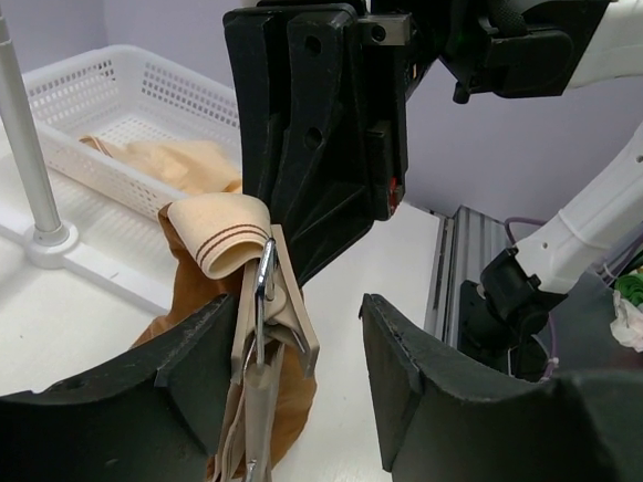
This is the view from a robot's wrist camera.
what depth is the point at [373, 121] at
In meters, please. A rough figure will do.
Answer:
Close to 0.20 m.
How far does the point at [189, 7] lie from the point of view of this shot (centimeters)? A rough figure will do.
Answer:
The camera is 74 cm from the point at [189, 7].
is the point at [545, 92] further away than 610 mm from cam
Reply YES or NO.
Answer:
NO.
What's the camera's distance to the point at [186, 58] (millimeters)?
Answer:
It's 794 mm away.
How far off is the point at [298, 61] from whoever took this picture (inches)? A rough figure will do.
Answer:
I'd say 6 in.
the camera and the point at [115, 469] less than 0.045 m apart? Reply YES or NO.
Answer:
NO.
